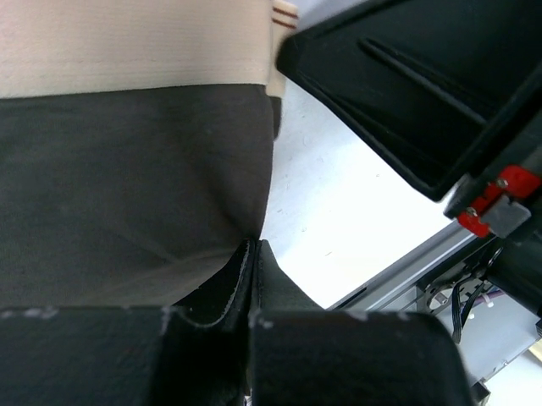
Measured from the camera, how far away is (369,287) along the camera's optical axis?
10.49 inches

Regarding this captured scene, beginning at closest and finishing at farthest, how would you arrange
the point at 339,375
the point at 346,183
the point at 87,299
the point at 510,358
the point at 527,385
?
the point at 339,375 → the point at 87,299 → the point at 346,183 → the point at 510,358 → the point at 527,385

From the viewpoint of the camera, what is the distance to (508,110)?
0.074 meters

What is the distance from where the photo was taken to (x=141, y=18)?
0.102m

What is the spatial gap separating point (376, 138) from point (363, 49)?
28 millimetres

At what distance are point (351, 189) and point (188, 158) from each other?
9.9 cm

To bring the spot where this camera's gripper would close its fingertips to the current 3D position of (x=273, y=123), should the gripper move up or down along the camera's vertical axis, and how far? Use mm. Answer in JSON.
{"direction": "up", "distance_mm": 54}

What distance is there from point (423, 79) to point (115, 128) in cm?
10.2

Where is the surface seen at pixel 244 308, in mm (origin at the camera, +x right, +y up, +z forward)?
(-6, -24, 78)

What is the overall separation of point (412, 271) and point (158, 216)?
228 mm

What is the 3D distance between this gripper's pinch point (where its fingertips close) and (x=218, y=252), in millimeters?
27

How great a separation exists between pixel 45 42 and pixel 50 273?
0.088 metres

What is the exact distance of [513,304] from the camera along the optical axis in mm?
474

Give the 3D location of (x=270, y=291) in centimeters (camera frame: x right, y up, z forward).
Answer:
(0.0, -2.2, 8.7)

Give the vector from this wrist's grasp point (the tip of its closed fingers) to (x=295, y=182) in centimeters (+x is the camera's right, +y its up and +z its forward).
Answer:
(1.9, 3.0, 2.2)

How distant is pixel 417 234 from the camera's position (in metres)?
0.252

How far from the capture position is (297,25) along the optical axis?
0.129 meters

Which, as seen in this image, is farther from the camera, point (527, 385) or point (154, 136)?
point (527, 385)

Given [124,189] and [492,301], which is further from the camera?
[492,301]

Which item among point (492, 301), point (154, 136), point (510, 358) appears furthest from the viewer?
point (510, 358)

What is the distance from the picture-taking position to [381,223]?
22.4 centimetres

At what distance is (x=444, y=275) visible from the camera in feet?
0.969

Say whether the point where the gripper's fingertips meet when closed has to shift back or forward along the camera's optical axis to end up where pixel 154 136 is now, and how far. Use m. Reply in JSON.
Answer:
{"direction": "back", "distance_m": 0.024}

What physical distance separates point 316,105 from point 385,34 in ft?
0.183

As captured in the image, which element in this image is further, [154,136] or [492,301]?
[492,301]

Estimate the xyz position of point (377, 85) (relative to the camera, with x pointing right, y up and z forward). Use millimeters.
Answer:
(34, 38, 103)

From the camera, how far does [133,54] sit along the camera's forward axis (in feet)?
0.350
